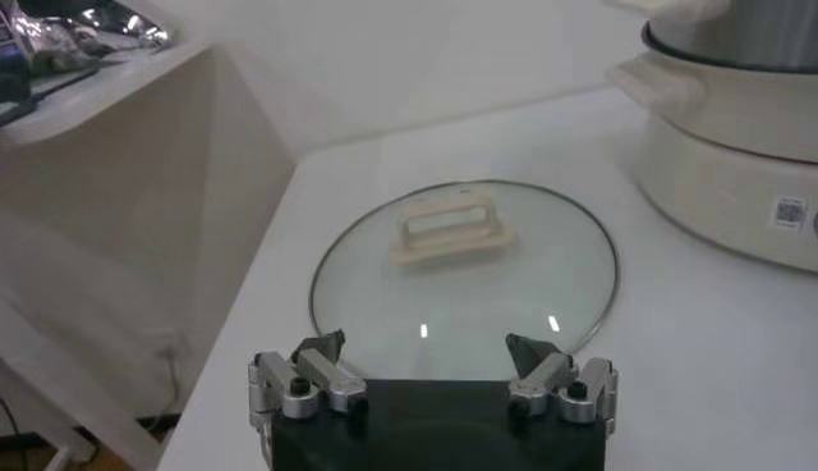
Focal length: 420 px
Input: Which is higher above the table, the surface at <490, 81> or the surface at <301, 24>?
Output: surface at <301, 24>
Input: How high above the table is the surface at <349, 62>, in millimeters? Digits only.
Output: 117
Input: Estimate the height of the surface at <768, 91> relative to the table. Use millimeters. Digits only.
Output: 136
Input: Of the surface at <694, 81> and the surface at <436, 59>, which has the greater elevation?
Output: surface at <694, 81>
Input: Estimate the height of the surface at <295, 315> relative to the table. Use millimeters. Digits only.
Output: 0
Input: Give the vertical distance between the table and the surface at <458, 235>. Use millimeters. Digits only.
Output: 32
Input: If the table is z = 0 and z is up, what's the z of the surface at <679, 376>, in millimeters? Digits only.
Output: 0
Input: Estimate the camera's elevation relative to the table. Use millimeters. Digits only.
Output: 264
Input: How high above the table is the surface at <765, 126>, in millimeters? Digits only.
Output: 112
